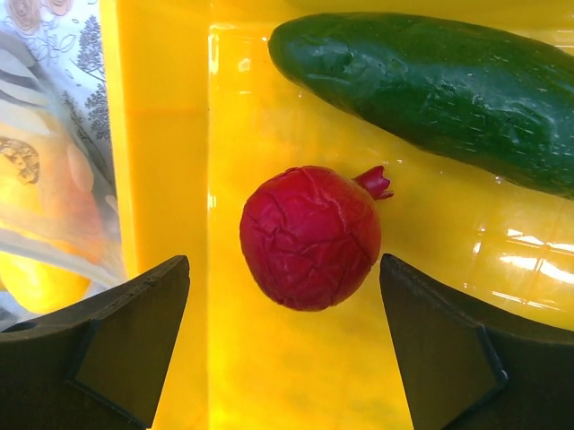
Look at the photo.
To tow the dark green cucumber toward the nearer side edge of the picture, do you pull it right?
yes
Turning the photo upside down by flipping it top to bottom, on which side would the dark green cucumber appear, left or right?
right
